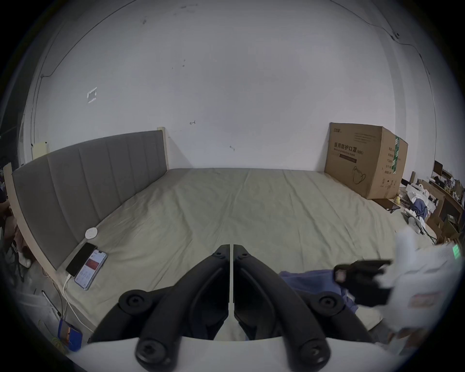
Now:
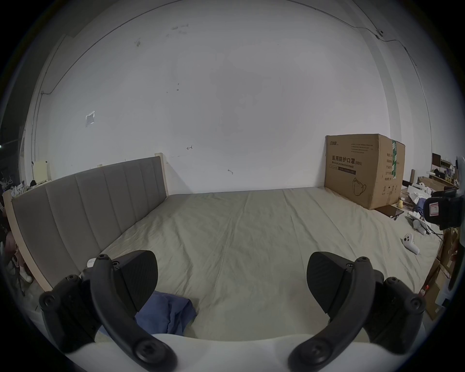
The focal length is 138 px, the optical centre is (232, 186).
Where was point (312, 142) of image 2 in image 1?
[316, 126]
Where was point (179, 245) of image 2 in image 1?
[178, 213]
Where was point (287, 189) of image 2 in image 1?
[288, 170]
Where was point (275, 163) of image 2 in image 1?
[277, 143]
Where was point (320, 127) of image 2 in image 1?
[325, 113]
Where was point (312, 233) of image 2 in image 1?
[310, 211]
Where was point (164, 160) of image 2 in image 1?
[166, 135]
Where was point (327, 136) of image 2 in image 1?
[331, 123]
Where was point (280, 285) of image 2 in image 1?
[277, 256]
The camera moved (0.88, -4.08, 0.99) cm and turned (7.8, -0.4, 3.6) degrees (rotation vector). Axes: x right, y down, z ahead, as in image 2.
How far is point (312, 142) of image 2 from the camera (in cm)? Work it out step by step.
Same point in image 1: (316, 126)
Lens distortion: too large to triangulate
Depth ≈ 108.2 cm
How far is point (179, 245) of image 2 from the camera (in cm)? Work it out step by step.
Same point in image 1: (178, 213)
Lens distortion: too large to triangulate
Depth ≈ 49.2 cm
